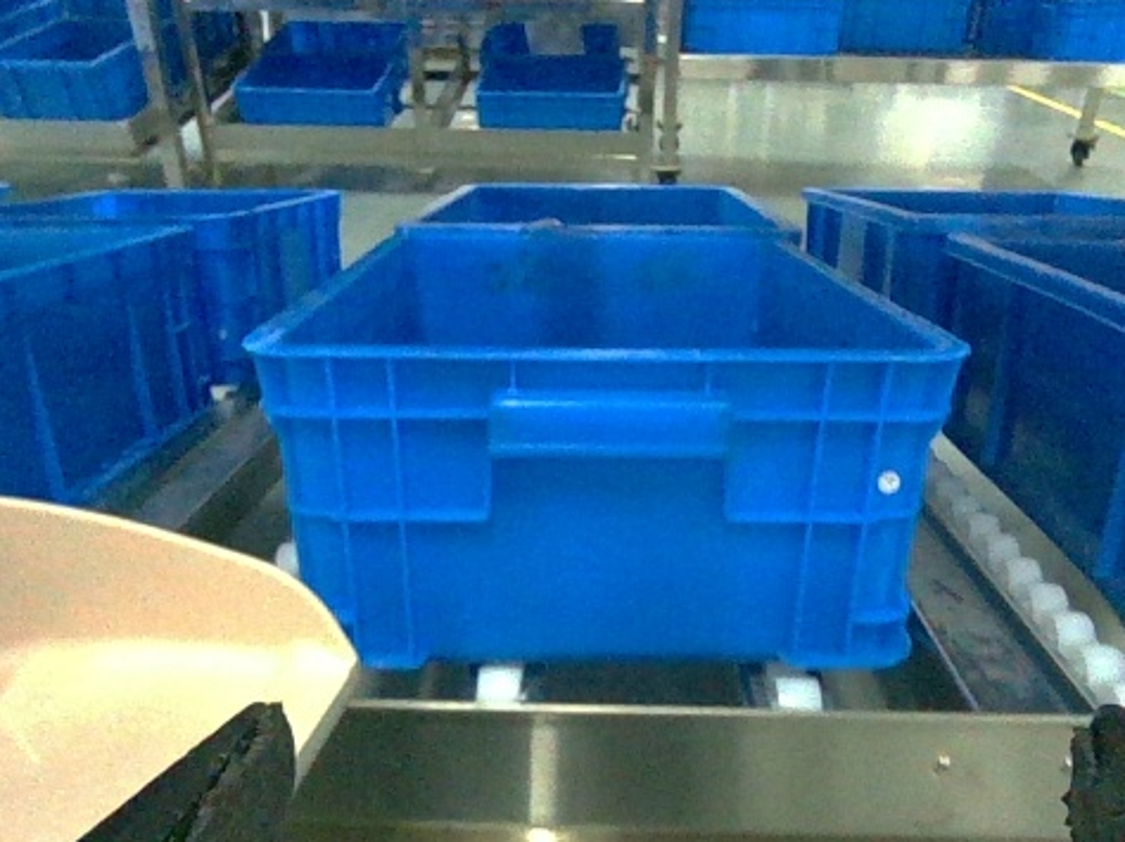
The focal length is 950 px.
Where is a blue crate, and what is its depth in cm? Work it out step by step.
Location: (585, 444)
Endpoints: (281, 445), (926, 445)
Size in pixels = 926 - 281 = 645 px
True size: about 28.6 cm
Depth = focal length * true size / size in pixels = 950 * 28.6 / 645 = 42.1 cm
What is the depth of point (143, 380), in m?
0.739
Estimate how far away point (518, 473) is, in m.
0.425
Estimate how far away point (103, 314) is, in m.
0.690
